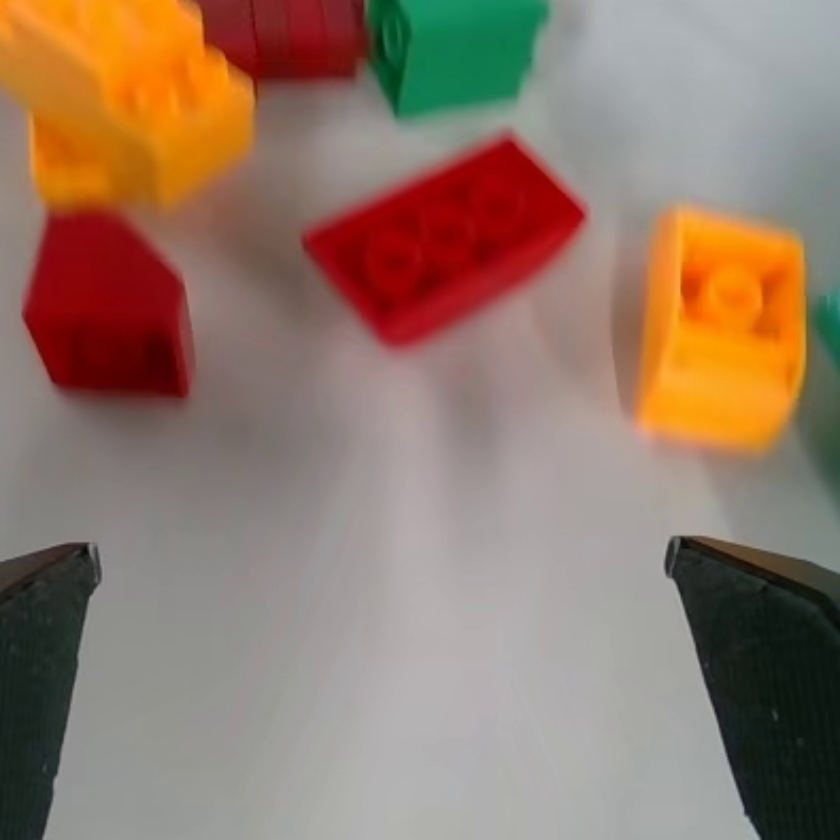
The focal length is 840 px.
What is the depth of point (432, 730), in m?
0.164
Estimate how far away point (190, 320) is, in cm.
18.4
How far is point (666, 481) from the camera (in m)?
0.187
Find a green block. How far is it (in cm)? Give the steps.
Position in the image: (449, 47)
Endpoints: (373, 53), (532, 53)
Apparent size = 532 - 373 = 159 px
True size ~ 4.2 cm
Distance = focal length * true size / apparent size = 840 * 4.2 / 159 = 22.2 cm
